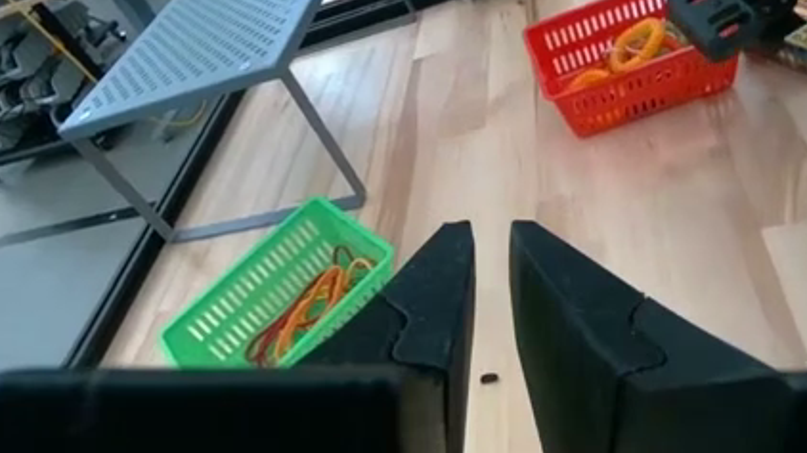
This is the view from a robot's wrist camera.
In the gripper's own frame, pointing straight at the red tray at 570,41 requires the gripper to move down.
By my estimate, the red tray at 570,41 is 52.8 centimeters from the camera.
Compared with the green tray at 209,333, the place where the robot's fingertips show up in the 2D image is higher.
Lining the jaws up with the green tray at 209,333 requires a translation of 17.9 centimeters left and 22.9 centimeters down.
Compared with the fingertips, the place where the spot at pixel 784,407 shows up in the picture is lower.
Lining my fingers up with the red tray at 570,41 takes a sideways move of 10.2 centimeters right.
